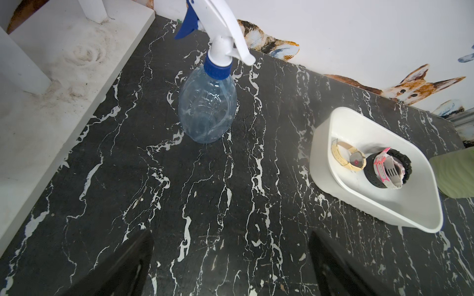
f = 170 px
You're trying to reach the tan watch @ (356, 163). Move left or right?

Right

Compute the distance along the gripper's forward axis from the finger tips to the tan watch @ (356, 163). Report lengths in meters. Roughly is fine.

Roughly 0.23 m

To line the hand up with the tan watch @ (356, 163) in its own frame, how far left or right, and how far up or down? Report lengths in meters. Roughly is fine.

0.26 m right and 0.10 m down

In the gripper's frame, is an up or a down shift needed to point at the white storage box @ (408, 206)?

Down

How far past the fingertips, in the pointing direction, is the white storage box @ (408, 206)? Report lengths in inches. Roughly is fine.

Roughly 7 in

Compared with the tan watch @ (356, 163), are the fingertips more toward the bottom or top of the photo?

Bottom

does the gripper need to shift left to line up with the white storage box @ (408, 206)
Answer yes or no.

No

